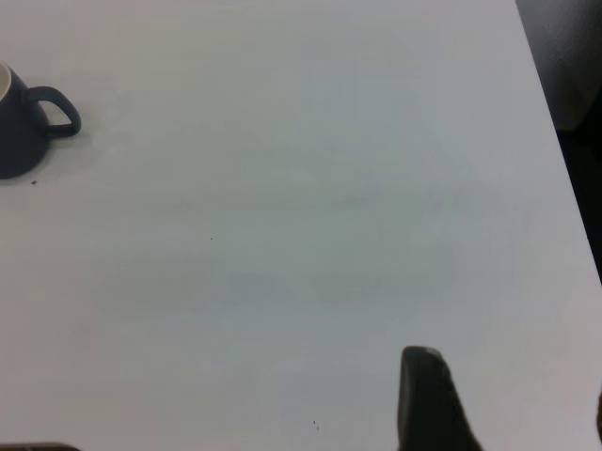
1. Tell me the distance from the viewpoint to the surface at (31, 336). No need to be exact.
It's about 49 cm away.
2. Tell me the distance from the viewpoint to the surface at (591, 147). No need to be exact.
It's about 77 cm away.
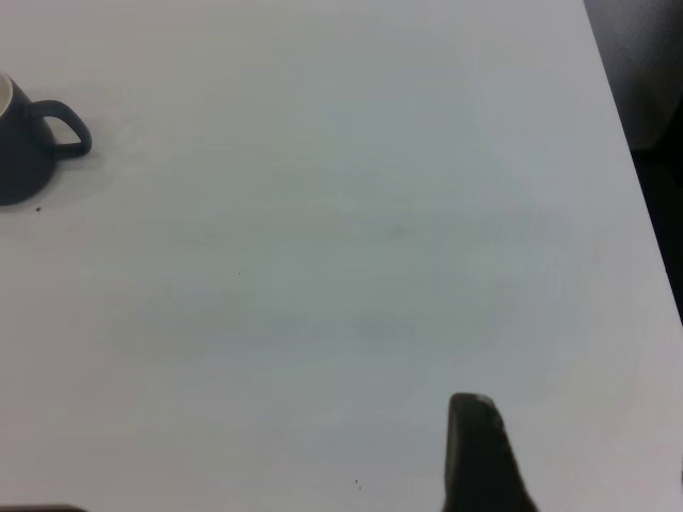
3. Tell me the distance from the viewpoint to the surface at (104, 219). No need to be exact.
It's about 56 cm away.
4. Tell me the distance from the viewpoint to the surface at (152, 474). No need to be exact.
It's about 46 cm away.
